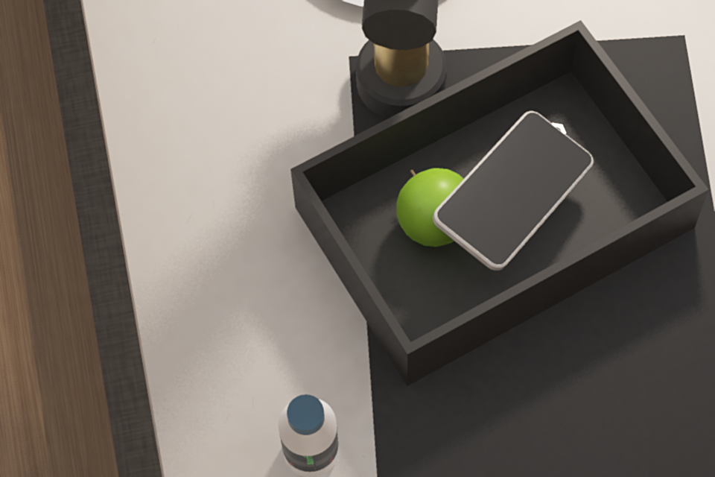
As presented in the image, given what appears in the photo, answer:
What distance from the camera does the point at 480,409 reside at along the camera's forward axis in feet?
4.742

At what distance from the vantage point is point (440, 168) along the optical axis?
1.481 meters

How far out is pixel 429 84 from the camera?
1.545 meters

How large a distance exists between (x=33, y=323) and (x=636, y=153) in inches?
23.41

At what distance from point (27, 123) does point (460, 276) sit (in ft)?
2.169

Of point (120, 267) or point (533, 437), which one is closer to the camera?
point (533, 437)

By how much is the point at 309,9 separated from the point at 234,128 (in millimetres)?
147

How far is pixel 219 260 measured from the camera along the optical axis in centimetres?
151.2

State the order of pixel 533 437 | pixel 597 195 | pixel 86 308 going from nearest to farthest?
1. pixel 533 437
2. pixel 597 195
3. pixel 86 308

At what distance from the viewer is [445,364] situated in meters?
1.463

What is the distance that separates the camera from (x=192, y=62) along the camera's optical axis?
1602 mm

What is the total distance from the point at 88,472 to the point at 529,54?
68.7 cm

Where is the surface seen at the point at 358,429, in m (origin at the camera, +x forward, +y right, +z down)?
(1.440, 0.001, 0.163)

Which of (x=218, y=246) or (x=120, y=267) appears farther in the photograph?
(x=120, y=267)

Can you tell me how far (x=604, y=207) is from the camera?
59.94 inches

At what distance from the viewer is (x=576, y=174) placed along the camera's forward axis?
1486 millimetres

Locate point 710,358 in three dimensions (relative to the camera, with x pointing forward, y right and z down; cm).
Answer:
(146.0, 30.5, 10.4)
